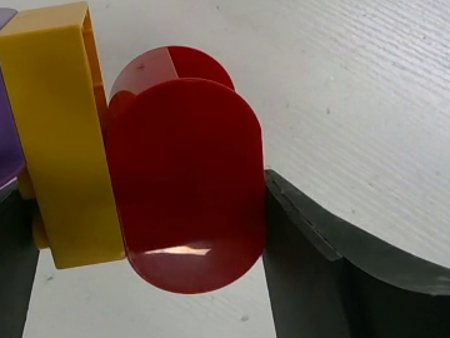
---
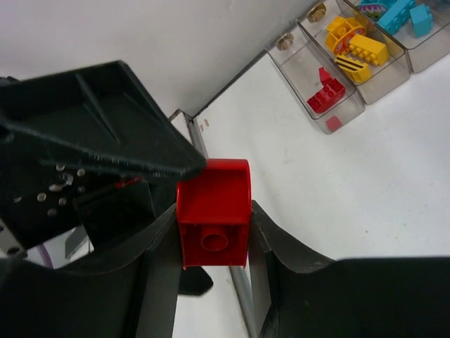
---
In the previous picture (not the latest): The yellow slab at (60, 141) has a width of 0.7 in.
